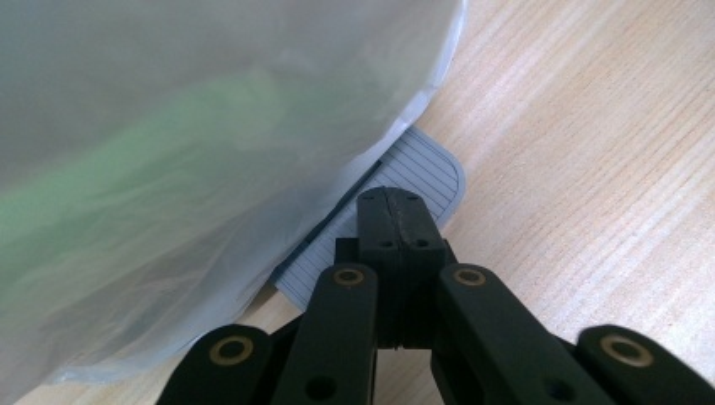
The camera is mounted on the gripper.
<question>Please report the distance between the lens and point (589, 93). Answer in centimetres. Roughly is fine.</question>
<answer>13 centimetres</answer>
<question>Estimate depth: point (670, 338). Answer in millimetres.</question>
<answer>97 millimetres</answer>
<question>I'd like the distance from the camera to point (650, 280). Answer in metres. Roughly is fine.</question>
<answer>0.10 metres</answer>
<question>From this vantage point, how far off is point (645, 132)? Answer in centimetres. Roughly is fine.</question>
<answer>12 centimetres</answer>
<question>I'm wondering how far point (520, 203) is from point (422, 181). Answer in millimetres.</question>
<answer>33 millimetres</answer>
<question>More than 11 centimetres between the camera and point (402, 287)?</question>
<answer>No</answer>
